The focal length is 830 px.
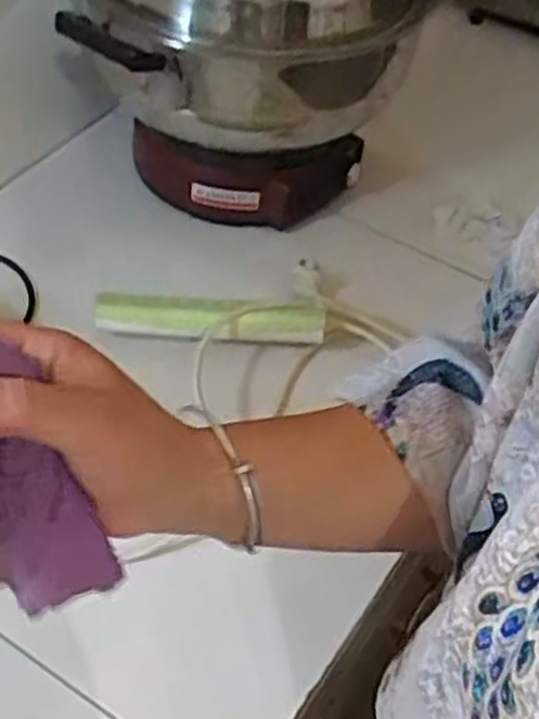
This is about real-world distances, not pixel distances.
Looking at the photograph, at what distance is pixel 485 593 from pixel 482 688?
0.034 meters

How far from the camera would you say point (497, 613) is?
0.297m

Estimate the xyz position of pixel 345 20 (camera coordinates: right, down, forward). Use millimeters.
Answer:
(63, -290, 777)

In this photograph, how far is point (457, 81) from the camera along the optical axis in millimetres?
1214

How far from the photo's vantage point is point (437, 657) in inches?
13.28

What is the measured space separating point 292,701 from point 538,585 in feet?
1.182

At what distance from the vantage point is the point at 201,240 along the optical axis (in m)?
0.937

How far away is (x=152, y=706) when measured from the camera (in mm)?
567

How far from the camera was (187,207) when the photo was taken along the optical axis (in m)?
0.920

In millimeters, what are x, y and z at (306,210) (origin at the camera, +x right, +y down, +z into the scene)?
(37, -157, 939)

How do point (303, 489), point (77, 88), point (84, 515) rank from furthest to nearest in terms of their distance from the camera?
point (77, 88) → point (303, 489) → point (84, 515)

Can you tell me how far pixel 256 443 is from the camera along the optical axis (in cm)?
37.0

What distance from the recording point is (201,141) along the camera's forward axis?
83.2 centimetres

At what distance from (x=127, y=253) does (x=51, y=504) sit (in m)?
0.617

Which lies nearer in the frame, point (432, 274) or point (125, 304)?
point (125, 304)

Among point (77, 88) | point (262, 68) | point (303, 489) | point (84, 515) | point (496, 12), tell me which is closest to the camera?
point (84, 515)

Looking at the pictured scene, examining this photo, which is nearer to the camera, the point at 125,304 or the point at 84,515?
the point at 84,515

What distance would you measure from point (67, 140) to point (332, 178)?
12.30 inches

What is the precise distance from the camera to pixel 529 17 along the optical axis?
1.198 metres

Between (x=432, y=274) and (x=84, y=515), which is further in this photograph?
(x=432, y=274)

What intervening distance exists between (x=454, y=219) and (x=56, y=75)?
0.458 meters

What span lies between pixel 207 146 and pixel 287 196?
0.115 metres

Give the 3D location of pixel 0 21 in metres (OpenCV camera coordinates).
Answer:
(-0.266, -0.328, 0.851)
